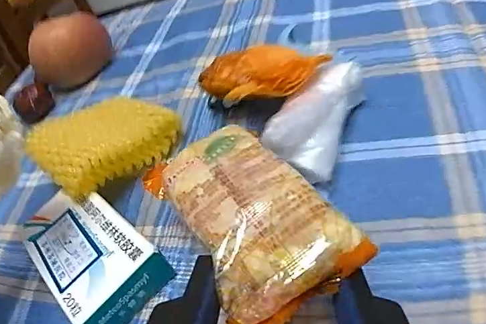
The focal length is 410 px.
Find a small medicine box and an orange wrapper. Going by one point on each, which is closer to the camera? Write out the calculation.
Small medicine box: at (99, 267), depth ~ 16.2 cm
Orange wrapper: at (267, 76), depth ~ 20.4 cm
Compare the depths: 16.2 < 20.4
Closer to the camera: small medicine box
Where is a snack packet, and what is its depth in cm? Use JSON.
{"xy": [260, 221], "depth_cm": 11.5}
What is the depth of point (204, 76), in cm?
22.4
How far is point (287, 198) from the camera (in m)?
0.118
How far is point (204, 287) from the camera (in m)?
0.102
